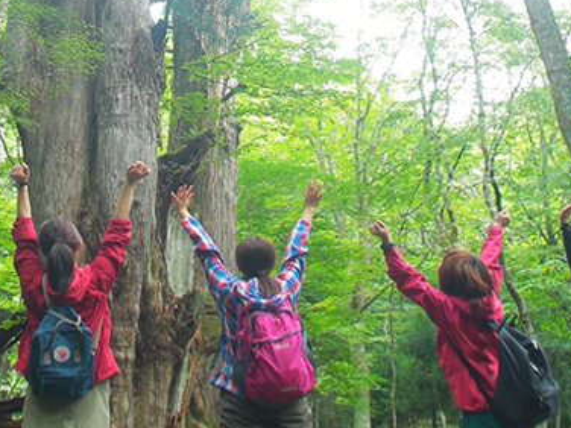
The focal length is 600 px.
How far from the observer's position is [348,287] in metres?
11.3

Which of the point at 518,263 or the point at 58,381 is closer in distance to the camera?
the point at 58,381

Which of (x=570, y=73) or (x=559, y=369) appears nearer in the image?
(x=570, y=73)

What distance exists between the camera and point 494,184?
41.1 feet

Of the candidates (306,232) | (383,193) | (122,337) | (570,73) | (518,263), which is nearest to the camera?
(306,232)

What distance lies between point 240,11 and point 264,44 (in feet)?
2.33

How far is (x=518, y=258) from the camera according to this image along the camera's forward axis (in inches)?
557

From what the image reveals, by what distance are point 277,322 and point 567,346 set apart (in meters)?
13.6

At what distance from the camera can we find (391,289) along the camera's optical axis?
14404mm

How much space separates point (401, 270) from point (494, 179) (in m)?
9.65

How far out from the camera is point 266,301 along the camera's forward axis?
3282 millimetres

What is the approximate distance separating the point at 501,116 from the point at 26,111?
10635 mm

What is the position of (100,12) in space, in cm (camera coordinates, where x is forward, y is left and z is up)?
(585, 187, 205)

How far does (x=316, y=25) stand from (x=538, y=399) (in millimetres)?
6350

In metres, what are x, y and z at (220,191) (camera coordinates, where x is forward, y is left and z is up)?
(7.53, 0.84, 0.28)

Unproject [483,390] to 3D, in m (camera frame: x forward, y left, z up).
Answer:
(3.33, -0.96, -0.90)

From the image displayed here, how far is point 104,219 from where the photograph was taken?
5.05 metres

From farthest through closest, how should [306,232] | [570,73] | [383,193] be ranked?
[383,193] > [570,73] > [306,232]

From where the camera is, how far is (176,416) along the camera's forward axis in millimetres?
5375

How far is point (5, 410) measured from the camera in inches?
217

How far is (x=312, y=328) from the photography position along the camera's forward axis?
10452mm

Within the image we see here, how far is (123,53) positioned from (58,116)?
0.87 meters
